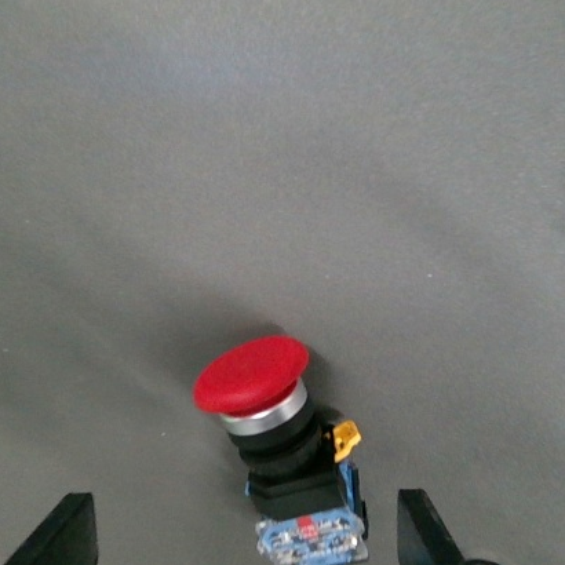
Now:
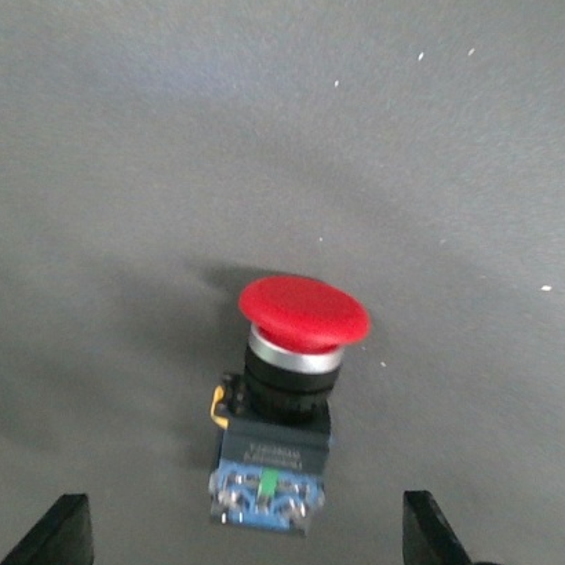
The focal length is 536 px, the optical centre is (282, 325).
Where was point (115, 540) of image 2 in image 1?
[460, 349]
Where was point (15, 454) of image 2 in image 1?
[379, 216]
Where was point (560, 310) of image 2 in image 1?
out of view
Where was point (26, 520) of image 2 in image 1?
[363, 309]
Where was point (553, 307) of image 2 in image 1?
out of view
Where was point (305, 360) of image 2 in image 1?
moved
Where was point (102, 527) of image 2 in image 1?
[451, 328]
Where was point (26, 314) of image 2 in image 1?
[453, 21]
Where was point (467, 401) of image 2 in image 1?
out of view
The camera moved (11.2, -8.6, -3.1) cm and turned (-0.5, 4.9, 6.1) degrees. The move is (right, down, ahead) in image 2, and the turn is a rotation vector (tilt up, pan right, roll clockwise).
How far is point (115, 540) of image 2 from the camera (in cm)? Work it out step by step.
Same point in image 1: (460, 349)
Lens distortion: small
With the camera's turn undone = (460, 349) rotated by (0.5, -4.9, -6.1) degrees = (412, 328)
Disparity in x = 412 - 115 = 297 px
Pixels from centre = 412 - 282 = 130 px
Depth = (focal length * move right - pixels from centre * move ahead) / disparity = (536 * 11.2 - 130 * (-3.1)) / 297 = (6003.2 - (-403)) / 297 = 6406.2 / 297 = 21.6 cm
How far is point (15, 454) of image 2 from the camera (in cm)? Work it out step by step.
Same point in image 1: (379, 216)
Lens distortion: small
With the camera's turn undone = (379, 216) rotated by (0.5, -4.9, -6.1) degrees = (320, 205)
Disparity in x = 320 - 15 = 305 px
Pixels from centre = 320 - 282 = 38 px
Depth = (focal length * move right - pixels from centre * move ahead) / disparity = (536 * 11.2 - 38 * (-3.1)) / 305 = (6003.2 - (-117.8)) / 305 = 6121 / 305 = 20.1 cm
